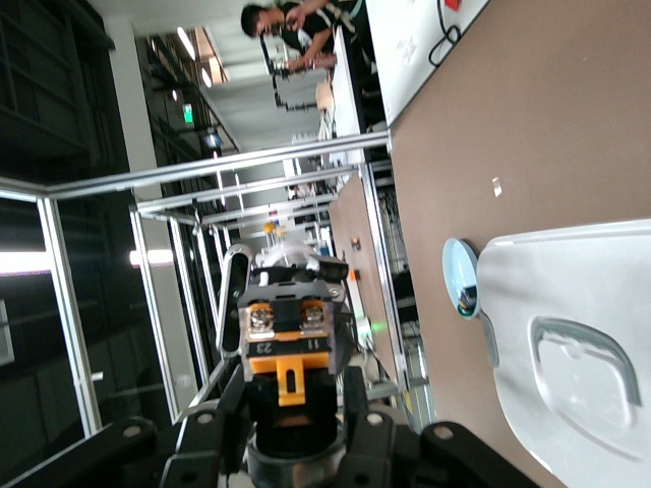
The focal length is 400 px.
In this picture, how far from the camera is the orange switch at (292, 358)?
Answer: About 12.8cm.
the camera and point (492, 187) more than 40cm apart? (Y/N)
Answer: Y.
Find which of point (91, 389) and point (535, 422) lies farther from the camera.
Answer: Point (91, 389).
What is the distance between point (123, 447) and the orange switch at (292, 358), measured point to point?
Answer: About 5.2cm.
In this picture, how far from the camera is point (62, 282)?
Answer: About 127.6cm.
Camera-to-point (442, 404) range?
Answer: About 129.5cm.
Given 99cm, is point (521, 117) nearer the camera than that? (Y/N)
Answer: Y.
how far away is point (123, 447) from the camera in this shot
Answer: About 10.2cm.
